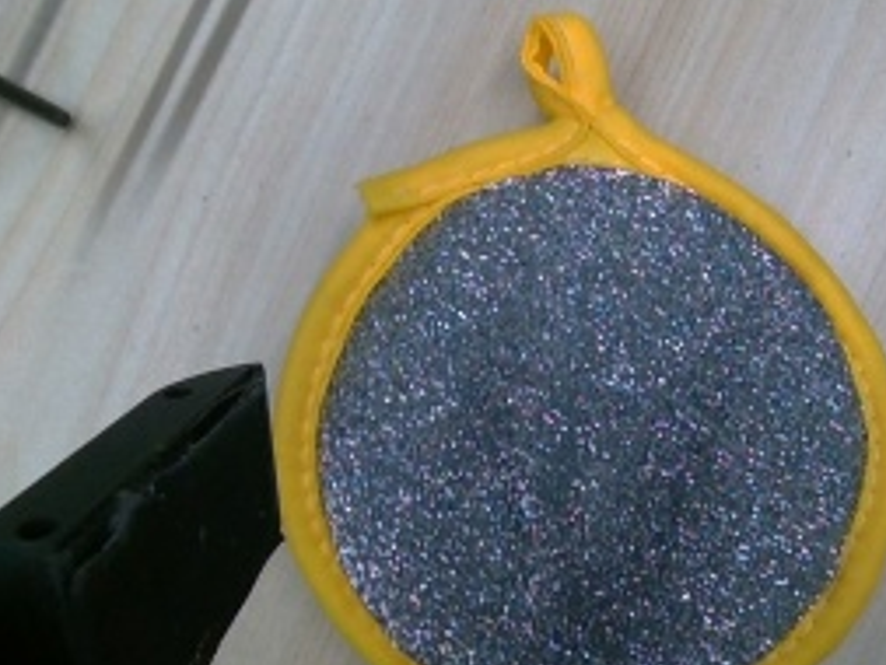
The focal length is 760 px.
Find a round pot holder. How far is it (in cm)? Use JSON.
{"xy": [593, 453], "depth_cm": 14.3}
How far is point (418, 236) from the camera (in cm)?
14.5
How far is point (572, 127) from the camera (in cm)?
15.2
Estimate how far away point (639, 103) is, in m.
0.171
